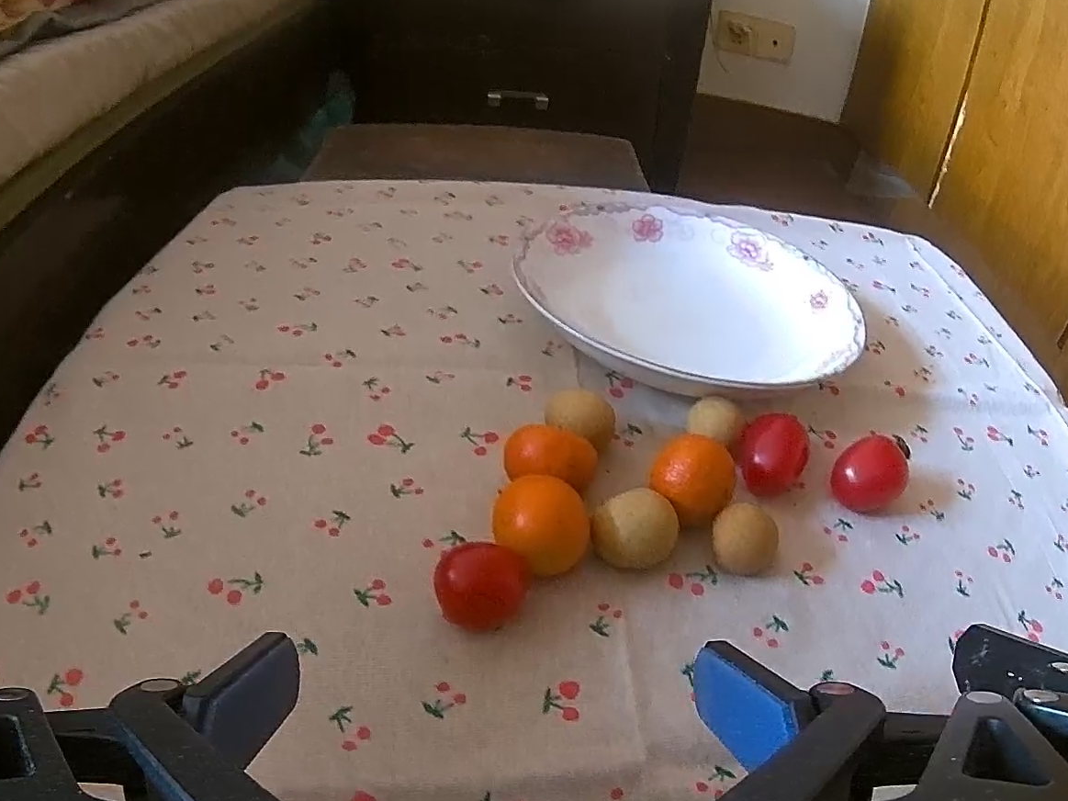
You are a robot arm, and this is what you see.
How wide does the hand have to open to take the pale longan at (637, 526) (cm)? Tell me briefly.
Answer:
The pale longan at (637, 526) measures 3.0 cm across.
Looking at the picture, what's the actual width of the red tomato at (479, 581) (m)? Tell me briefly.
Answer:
The red tomato at (479, 581) is roughly 0.030 m across.
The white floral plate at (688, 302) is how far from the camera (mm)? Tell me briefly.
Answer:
The white floral plate at (688, 302) sits 363 mm from the camera.
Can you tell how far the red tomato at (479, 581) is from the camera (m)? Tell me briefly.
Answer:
The z-distance from the camera to the red tomato at (479, 581) is 0.209 m.
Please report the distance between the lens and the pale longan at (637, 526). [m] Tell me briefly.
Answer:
In this image, the depth of the pale longan at (637, 526) is roughly 0.229 m.
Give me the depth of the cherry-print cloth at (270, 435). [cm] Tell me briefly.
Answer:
The cherry-print cloth at (270, 435) lies at roughly 27.5 cm from the camera.
